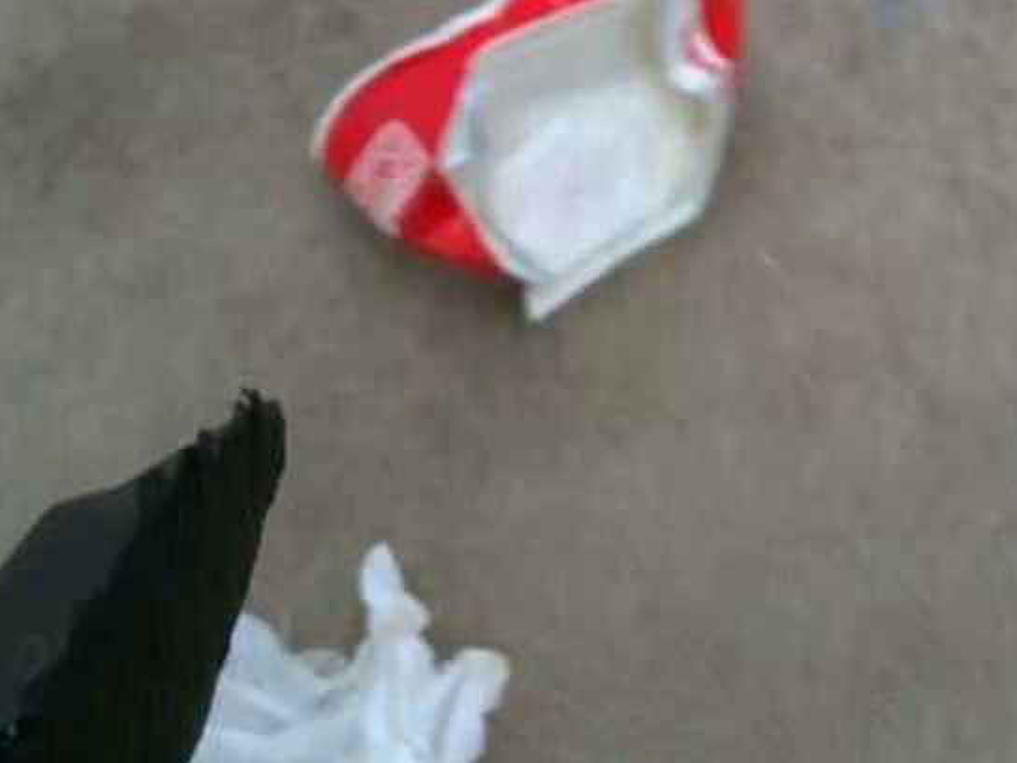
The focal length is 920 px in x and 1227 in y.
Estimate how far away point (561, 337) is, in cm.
32.1
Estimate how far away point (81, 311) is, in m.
0.33
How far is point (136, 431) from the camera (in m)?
0.32
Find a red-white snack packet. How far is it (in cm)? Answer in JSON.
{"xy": [538, 140], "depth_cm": 30.2}
